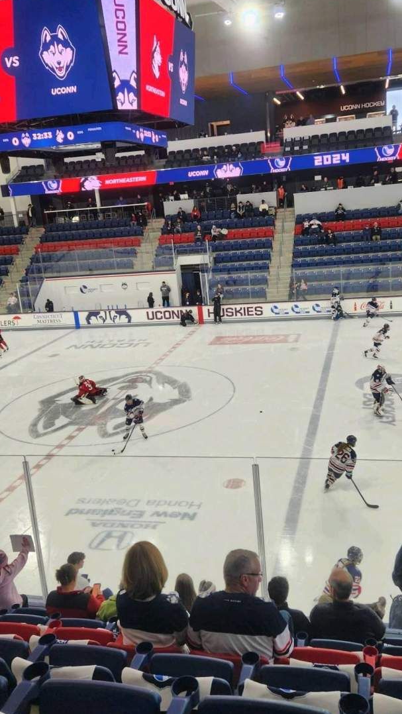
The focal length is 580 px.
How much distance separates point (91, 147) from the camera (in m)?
11.9

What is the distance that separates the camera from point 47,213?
117ft

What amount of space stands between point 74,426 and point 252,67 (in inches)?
816

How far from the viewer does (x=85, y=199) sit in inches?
1455

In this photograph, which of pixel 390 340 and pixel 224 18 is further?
pixel 224 18

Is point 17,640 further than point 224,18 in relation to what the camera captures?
No

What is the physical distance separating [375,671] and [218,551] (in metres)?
4.01

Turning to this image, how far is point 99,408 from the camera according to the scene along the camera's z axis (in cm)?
1350

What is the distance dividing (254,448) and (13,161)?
31948 millimetres

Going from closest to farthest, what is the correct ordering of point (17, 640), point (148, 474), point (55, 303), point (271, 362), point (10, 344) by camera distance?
point (17, 640) < point (148, 474) < point (271, 362) < point (10, 344) < point (55, 303)

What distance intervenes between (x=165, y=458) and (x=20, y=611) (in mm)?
1812

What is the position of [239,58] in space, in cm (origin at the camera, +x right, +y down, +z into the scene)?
(176, -1355, 2632)

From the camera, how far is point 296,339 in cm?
1929

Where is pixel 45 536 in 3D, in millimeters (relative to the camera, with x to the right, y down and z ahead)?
(-2046, 2361, 7626)

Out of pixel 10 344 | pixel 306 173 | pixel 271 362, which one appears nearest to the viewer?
pixel 271 362

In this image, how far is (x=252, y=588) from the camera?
350 centimetres

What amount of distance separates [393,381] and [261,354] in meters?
5.15

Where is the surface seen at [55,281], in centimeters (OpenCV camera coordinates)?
(-690, -361, 2779)

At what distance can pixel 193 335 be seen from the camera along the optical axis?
21681 millimetres

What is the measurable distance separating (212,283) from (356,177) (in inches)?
462

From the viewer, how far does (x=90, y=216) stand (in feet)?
114

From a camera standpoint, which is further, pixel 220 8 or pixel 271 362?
pixel 220 8

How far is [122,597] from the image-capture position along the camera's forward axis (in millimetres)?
3504
